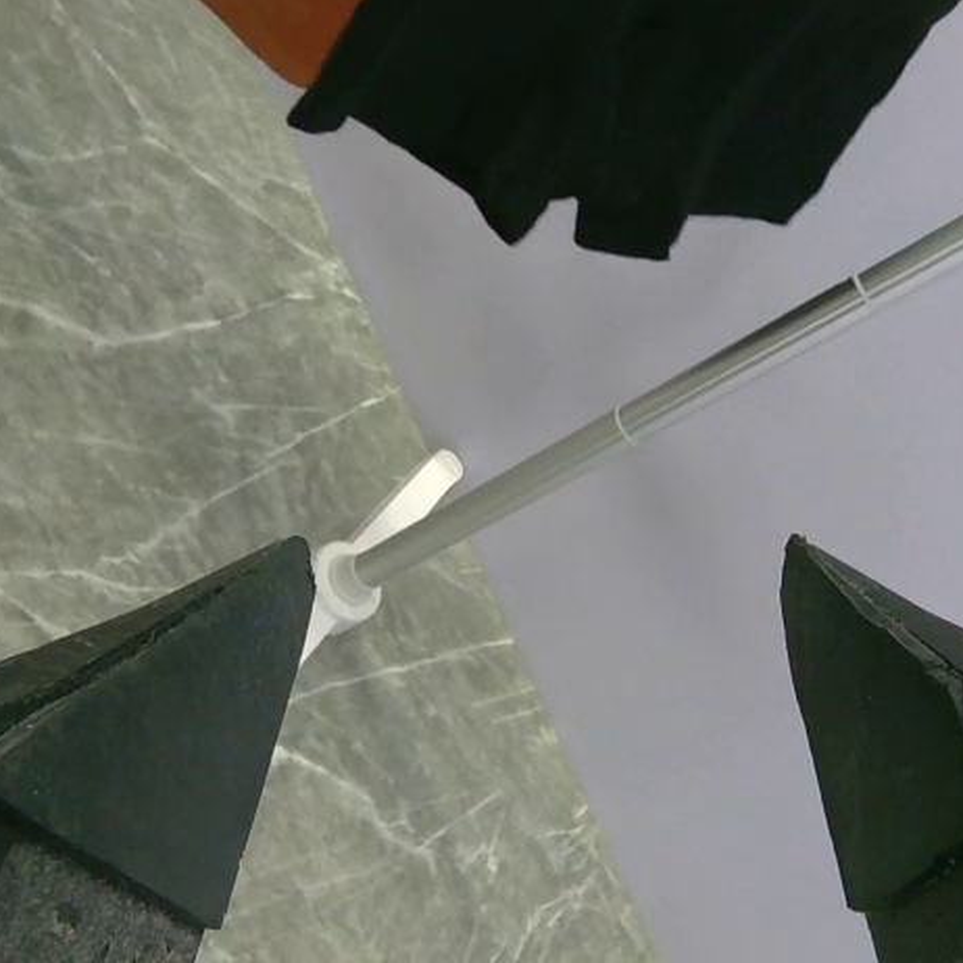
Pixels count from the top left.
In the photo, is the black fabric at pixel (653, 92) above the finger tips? Yes.
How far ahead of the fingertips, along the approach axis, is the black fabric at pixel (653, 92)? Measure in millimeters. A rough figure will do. 307 millimetres.
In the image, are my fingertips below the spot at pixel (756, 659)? No.
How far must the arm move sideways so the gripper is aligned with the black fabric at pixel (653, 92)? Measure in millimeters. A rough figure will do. 43 millimetres to the right.
